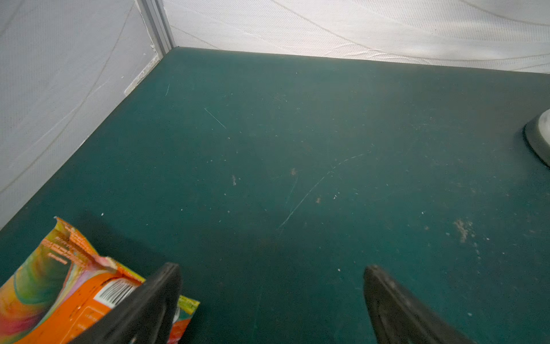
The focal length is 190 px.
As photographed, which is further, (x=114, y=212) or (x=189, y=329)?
(x=114, y=212)

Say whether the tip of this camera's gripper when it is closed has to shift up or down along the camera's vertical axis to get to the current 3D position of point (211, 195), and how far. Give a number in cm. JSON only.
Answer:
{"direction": "up", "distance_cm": 2.6}

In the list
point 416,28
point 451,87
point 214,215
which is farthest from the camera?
point 416,28

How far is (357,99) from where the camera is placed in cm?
28.0

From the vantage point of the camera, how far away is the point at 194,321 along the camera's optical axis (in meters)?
0.13

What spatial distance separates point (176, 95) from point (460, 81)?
447 mm

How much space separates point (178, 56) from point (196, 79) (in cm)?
9.1

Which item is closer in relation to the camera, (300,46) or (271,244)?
(271,244)

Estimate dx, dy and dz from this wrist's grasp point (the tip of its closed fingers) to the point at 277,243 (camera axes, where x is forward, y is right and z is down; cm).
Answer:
(6.5, 0.4, 0.8)

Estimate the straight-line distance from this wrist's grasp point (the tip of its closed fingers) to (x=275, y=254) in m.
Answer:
0.06

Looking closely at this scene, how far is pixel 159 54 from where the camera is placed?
0.38 m

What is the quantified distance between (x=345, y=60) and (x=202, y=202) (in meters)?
0.34

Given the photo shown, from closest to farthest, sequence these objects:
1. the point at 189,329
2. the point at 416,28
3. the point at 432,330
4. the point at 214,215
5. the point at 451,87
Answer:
the point at 432,330 < the point at 189,329 < the point at 214,215 < the point at 451,87 < the point at 416,28

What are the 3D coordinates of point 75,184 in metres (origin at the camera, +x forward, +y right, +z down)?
(0.192, -0.198, 0.015)

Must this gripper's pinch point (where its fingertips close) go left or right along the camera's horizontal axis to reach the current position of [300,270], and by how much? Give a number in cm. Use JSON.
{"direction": "right", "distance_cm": 2.1}

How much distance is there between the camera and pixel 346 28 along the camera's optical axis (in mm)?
348

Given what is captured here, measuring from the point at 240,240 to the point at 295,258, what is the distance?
0.153ft

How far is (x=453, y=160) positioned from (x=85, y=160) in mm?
407

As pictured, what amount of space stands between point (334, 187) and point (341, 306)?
94 millimetres

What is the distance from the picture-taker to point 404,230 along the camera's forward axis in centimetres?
16.7

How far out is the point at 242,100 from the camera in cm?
27.5

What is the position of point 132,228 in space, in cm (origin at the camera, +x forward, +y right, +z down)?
(16.7, -12.2, 4.8)

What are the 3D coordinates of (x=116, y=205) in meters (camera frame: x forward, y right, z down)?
(0.180, -0.146, 0.032)

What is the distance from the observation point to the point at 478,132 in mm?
239

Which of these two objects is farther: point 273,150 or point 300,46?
point 300,46

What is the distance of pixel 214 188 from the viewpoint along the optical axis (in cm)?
19.0

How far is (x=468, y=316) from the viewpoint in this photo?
0.433 ft
